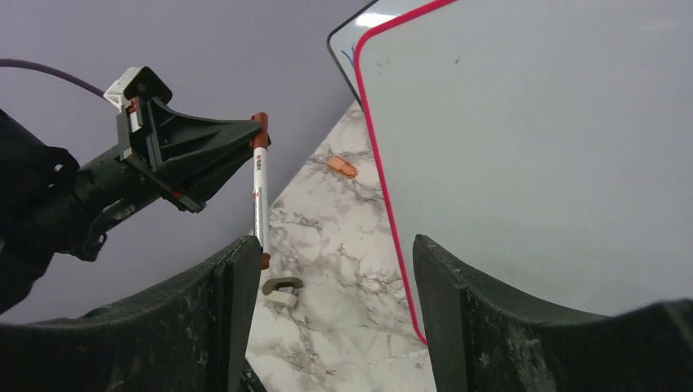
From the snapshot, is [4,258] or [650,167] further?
[4,258]

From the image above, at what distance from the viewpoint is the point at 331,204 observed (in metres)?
0.622

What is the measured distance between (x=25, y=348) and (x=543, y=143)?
25.5 cm

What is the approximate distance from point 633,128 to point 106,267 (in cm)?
75.7

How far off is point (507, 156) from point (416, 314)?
17.7 centimetres

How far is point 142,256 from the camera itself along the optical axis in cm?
66.4

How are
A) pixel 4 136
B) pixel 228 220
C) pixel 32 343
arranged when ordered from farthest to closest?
pixel 228 220, pixel 4 136, pixel 32 343

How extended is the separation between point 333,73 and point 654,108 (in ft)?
2.283

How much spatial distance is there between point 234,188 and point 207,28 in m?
0.306

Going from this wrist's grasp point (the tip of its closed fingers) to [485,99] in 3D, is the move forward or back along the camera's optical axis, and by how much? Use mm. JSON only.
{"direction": "forward", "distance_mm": 92}

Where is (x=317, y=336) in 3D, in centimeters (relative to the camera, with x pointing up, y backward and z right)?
(-18.3, -46.9, -4.1)

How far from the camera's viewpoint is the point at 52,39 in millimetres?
518

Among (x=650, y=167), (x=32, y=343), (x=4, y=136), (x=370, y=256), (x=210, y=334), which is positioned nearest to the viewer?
(x=32, y=343)

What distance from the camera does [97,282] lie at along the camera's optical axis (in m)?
0.630

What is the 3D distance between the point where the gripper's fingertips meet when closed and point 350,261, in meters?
0.372

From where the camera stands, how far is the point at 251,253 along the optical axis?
0.404 ft

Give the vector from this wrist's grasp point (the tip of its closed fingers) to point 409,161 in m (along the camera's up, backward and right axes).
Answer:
(0.050, -0.142, 0.055)

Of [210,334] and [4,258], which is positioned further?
[4,258]

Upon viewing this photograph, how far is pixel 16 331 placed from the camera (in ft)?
0.127

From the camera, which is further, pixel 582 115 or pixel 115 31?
pixel 115 31

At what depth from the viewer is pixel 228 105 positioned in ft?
2.265

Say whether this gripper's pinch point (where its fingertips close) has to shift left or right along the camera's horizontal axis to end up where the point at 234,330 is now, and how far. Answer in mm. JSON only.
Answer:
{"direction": "left", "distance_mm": 28}

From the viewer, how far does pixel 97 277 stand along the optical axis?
62.8 cm

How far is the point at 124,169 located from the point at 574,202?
1.023 feet

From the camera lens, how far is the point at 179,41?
615mm

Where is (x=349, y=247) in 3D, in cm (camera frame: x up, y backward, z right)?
(-7.3, -53.4, 0.1)

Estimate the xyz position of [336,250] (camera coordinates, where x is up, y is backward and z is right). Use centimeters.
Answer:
(-7.9, -54.5, -1.9)
